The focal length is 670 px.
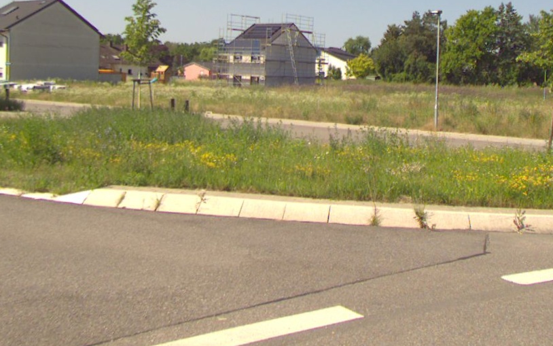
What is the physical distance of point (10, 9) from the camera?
65953 mm

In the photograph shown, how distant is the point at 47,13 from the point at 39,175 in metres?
60.2

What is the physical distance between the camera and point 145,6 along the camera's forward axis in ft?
78.5

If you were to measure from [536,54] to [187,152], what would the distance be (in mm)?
9226

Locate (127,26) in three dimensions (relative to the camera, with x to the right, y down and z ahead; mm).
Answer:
(-5554, -5253, 24723)

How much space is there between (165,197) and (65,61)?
62.8m

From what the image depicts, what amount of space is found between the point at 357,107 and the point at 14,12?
144 ft

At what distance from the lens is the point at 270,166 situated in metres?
9.44

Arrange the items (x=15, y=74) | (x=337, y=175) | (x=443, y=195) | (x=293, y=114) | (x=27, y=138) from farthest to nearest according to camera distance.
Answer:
1. (x=15, y=74)
2. (x=293, y=114)
3. (x=27, y=138)
4. (x=337, y=175)
5. (x=443, y=195)

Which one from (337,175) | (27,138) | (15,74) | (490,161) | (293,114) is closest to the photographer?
(337,175)

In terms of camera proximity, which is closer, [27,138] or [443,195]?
[443,195]

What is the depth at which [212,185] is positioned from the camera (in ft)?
28.1

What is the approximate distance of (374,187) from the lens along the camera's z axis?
311 inches

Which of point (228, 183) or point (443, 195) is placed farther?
point (228, 183)

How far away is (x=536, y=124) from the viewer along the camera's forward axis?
26.7 metres

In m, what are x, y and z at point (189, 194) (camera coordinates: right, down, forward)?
(-1.01, 0.23, 8.00)

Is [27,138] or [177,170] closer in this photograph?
[177,170]

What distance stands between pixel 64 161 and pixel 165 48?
14.5m

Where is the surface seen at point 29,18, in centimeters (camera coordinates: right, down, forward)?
(-2338, -1413, 6297)

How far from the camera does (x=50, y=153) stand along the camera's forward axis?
1080 cm

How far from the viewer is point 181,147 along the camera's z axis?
10.7m

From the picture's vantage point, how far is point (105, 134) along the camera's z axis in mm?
10599

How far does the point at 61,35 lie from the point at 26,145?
5910 cm
